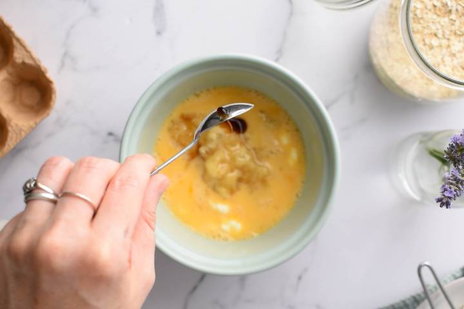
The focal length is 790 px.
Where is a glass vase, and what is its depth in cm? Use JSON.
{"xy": [421, 166], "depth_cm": 63.9}
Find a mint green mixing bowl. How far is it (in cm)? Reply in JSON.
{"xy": [315, 155], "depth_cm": 60.3}
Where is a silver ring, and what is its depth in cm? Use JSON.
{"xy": [80, 197], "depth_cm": 45.7}
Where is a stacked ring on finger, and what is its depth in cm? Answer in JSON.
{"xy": [38, 195], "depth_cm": 46.4}
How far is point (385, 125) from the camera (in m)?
0.634
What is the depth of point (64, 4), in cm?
62.5
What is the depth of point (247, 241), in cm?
61.2
